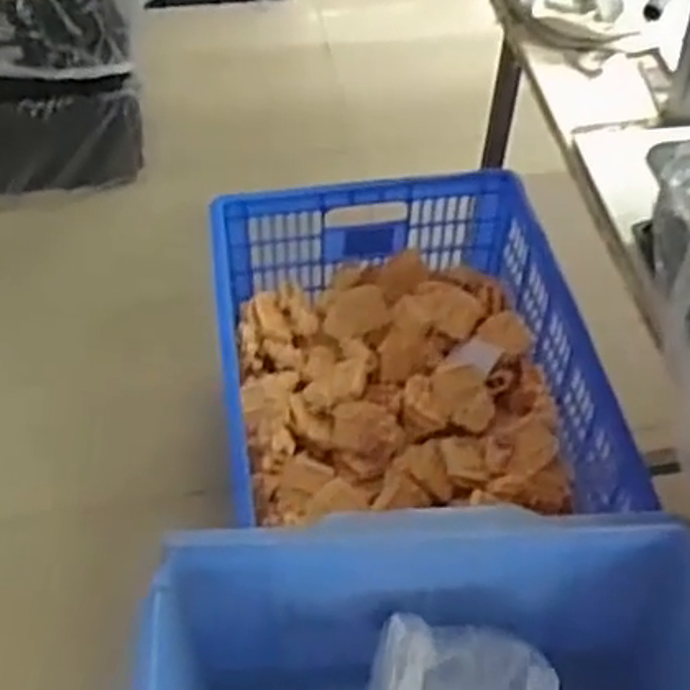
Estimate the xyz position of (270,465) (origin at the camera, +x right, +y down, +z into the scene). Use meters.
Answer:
(-0.095, 0.152, 1.203)

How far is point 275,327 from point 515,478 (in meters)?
0.398

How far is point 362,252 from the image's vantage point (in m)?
1.402

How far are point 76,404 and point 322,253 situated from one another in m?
0.511

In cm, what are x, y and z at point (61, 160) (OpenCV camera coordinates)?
(-50.7, -33.1, 165.9)

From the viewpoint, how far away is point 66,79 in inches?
61.18

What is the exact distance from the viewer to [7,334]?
153.1 cm

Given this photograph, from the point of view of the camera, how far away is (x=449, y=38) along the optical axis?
2.134 m

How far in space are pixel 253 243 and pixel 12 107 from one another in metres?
0.607

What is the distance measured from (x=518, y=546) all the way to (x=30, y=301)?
112.2cm

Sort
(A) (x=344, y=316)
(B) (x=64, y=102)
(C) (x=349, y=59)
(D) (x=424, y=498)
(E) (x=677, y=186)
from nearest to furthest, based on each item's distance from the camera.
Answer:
1. (E) (x=677, y=186)
2. (D) (x=424, y=498)
3. (A) (x=344, y=316)
4. (B) (x=64, y=102)
5. (C) (x=349, y=59)

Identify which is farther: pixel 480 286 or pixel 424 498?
pixel 480 286

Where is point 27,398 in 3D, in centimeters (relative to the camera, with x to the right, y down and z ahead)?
(-50.9, 8.4, 151.7)

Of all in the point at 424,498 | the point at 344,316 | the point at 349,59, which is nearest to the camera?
the point at 424,498

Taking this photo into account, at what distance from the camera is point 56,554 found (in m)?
1.467

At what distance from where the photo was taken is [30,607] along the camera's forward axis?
1.435 meters

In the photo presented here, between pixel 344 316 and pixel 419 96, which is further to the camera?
pixel 419 96

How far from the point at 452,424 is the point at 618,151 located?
484 millimetres

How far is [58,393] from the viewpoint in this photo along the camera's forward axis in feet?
5.114

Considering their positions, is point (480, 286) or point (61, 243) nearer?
point (480, 286)

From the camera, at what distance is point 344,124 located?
6.811ft

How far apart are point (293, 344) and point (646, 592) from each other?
2.338 ft

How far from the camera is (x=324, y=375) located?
1305mm
